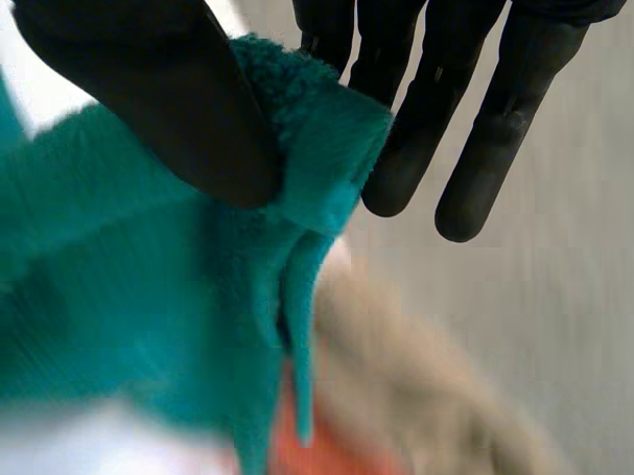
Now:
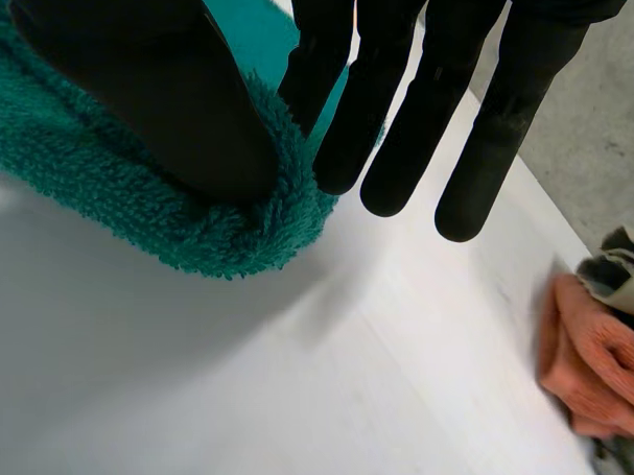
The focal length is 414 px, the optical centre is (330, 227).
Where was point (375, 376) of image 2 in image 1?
out of view
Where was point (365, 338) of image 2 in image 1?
out of view
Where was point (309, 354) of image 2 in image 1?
out of view
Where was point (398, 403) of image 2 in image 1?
out of view
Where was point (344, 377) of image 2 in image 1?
out of view
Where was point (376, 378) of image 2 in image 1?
out of view
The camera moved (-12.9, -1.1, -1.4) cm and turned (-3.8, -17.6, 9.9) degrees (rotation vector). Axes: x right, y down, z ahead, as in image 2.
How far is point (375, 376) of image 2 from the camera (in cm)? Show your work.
Match in image 1: out of view, so can't triangulate
Depth ≈ 18.9 cm
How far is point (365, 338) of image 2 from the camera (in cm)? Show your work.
Match in image 1: out of view, so can't triangulate
Depth ≈ 19.7 cm
